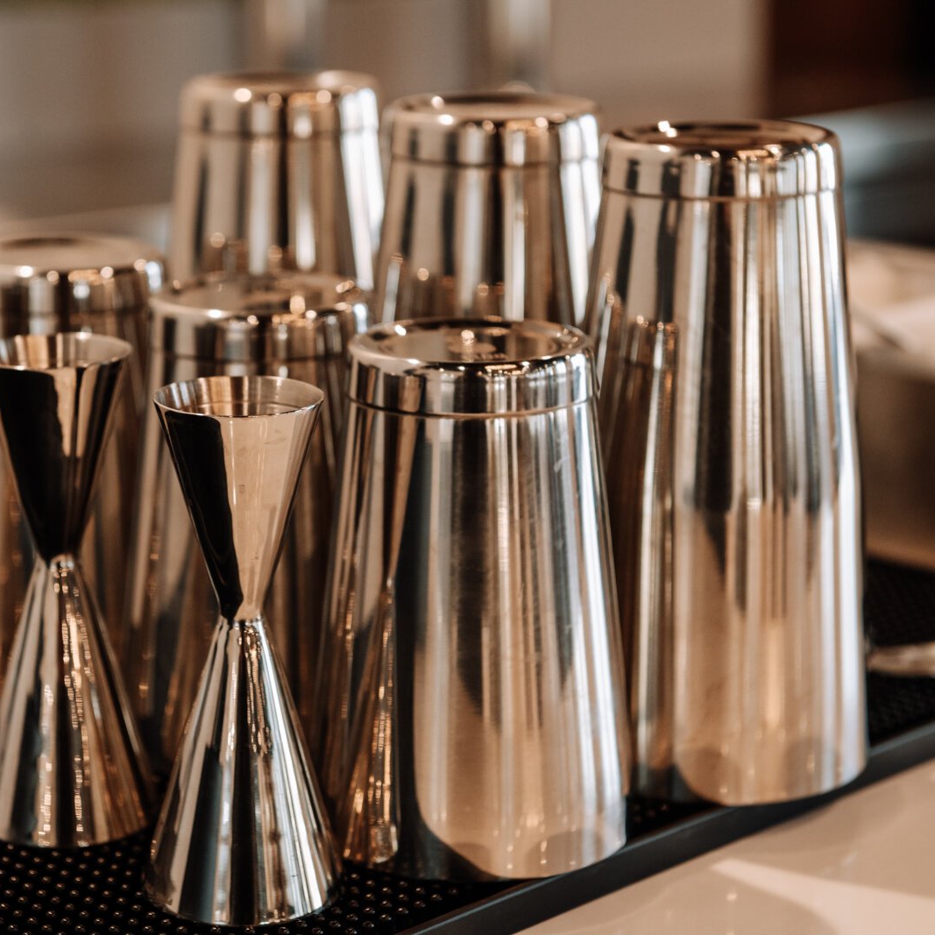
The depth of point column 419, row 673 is 58.1 cm.
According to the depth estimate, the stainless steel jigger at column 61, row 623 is 60.7 cm from the camera.
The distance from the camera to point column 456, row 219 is 66.4 cm.
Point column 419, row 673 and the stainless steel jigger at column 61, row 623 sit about 8.7 cm from each other.
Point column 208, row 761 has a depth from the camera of 57.3 cm.
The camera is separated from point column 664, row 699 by 62.6 cm.
